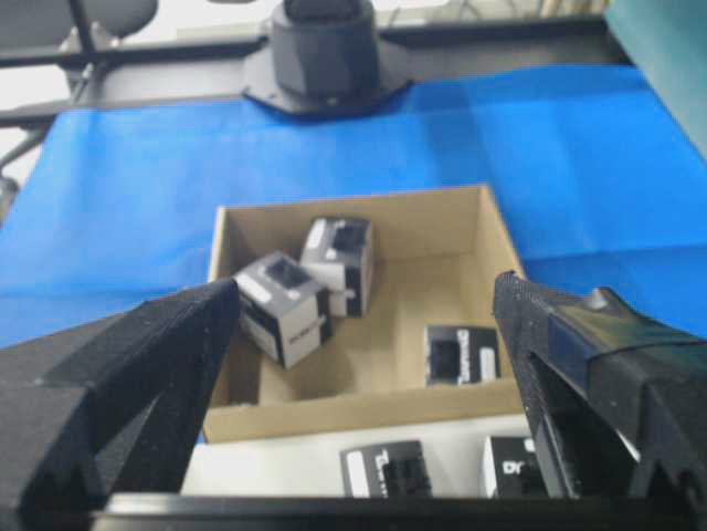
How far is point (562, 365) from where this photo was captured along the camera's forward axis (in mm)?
119

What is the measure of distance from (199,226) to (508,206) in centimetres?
28.6

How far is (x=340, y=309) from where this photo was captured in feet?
1.831

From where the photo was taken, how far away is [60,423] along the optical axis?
0.270 feet

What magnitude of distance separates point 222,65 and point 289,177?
295 millimetres

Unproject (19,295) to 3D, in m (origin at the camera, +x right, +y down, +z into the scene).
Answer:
(-0.275, 0.017, 0.598)

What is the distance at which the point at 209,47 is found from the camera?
3.131ft

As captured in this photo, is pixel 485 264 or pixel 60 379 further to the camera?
pixel 485 264

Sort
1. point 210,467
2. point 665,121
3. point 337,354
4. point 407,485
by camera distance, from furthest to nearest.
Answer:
point 665,121
point 337,354
point 210,467
point 407,485

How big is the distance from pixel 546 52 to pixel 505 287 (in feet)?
2.791

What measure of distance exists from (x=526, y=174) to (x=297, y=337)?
31.8 centimetres

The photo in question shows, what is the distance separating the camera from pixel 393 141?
2.508 ft

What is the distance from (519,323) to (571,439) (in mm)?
27

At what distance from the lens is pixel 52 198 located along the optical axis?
0.708m

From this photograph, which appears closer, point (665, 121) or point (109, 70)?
point (665, 121)

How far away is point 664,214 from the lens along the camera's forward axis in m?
0.646

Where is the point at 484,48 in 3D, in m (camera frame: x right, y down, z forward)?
(0.176, -0.296, 0.936)

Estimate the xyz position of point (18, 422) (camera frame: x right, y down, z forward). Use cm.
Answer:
(-3.7, 1.6, 8.0)

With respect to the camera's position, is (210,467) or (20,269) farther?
(20,269)

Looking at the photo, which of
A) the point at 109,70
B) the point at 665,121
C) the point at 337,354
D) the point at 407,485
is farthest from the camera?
the point at 109,70

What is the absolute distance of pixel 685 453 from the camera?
0.082 metres

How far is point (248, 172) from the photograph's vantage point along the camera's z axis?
729mm

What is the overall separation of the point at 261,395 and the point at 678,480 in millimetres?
440
